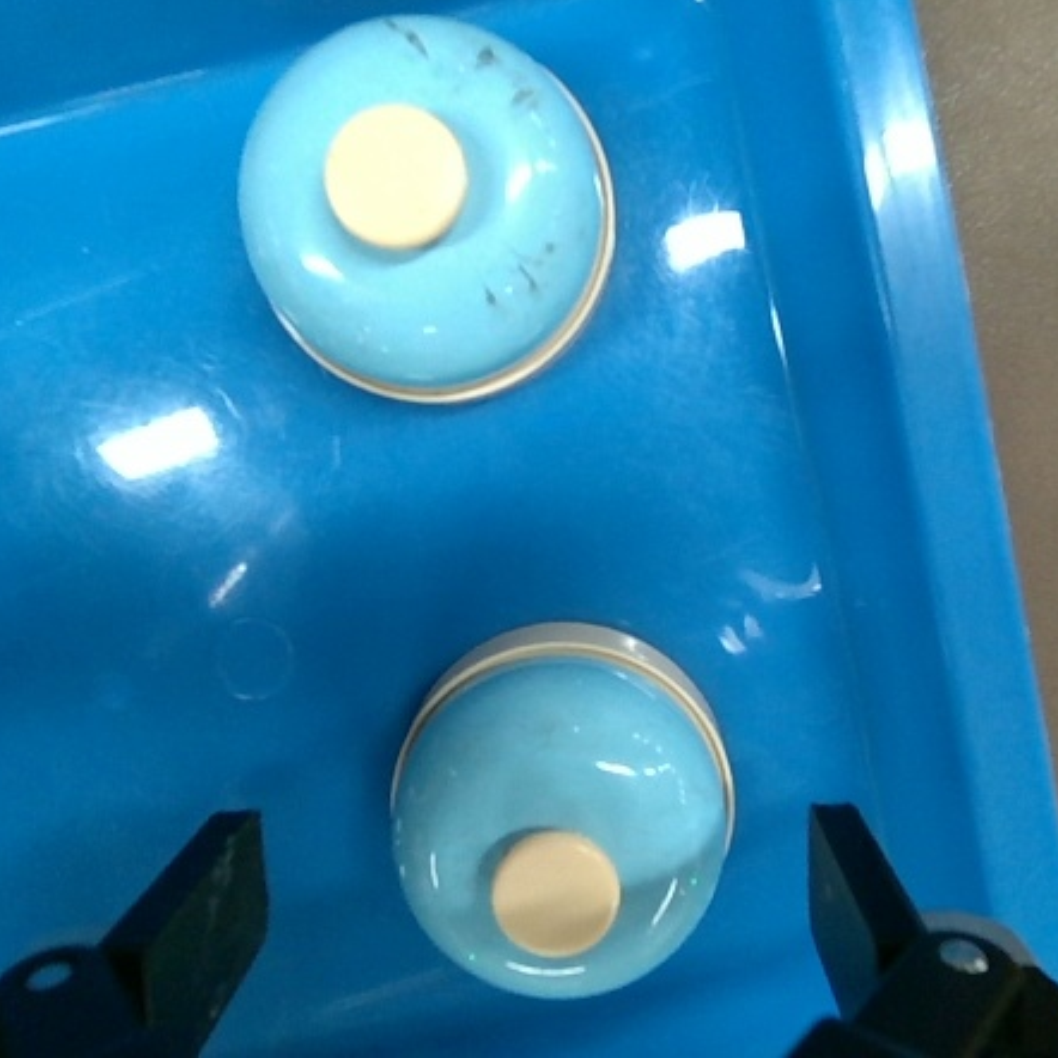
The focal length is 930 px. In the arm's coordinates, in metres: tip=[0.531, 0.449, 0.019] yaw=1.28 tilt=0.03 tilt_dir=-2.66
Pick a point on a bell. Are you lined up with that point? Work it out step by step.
Bell: pixel (566, 815)
Where the gripper would land: (535, 824)
Offset right in the picture: about 0.007 m
Offset up in the picture: about 0.009 m
Picture right, in the arm's axes = (cos(yaw), sin(yaw)) = (cos(1.28), sin(1.28)) = (0.287, 0.958)
Picture up, in the arm's axes = (-sin(yaw), cos(yaw)) = (-0.958, 0.287)
Move = offset right * picture right + offset up * picture up = 0.007 * (0.287, 0.958) + 0.009 * (-0.958, 0.287) = (-0.007, 0.009) m
New position = tip + move = (0.531, 0.449) + (-0.007, 0.009) = (0.524, 0.458) m
Length of the move = sqrt((-0.007)^2 + 0.009^2) = 0.011 m
Lined up (within 0.02 m)? 0.011 < 0.02, so yes
